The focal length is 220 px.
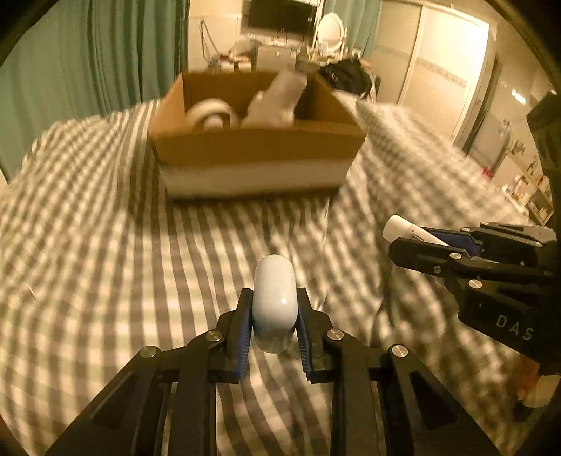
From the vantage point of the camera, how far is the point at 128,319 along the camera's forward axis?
4.48 inches

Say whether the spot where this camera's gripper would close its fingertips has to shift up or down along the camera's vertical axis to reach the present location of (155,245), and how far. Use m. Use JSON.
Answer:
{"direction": "up", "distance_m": 0.029}

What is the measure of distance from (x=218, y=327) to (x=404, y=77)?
297.9cm

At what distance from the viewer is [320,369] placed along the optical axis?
0.066m

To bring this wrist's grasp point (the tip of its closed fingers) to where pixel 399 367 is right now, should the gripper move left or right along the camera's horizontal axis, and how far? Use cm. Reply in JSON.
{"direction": "right", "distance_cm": 4.5}

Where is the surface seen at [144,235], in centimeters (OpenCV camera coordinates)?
(-12.9, -0.5, 19.3)

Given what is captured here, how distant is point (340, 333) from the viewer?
0.079 m

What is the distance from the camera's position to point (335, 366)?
0.067 metres

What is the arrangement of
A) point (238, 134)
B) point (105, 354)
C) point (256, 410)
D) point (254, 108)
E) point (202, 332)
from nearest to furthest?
point (105, 354), point (256, 410), point (202, 332), point (238, 134), point (254, 108)

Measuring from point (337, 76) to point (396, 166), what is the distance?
1.274 m

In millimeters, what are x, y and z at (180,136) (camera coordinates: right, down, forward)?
(-78, -88, 157)

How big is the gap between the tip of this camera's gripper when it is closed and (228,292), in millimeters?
63

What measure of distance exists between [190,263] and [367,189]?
9.77 inches

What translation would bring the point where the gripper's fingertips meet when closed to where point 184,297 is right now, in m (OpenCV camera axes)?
(-0.066, 0.009, 0.020)

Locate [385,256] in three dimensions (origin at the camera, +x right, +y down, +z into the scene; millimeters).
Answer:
(124, 19, 213)

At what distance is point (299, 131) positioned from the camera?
0.180m

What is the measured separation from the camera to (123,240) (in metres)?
0.161

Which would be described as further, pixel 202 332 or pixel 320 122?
pixel 320 122

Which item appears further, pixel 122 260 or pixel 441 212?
pixel 441 212

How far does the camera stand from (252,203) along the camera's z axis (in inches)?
9.91

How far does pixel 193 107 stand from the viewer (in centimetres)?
28.4

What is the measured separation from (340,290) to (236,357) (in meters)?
0.157

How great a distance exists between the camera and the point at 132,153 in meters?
0.237

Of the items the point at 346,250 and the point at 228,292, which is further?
the point at 346,250

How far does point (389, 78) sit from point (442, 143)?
2671 millimetres

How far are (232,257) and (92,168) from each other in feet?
0.748

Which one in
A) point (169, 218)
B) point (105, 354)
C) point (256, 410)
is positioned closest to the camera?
point (105, 354)
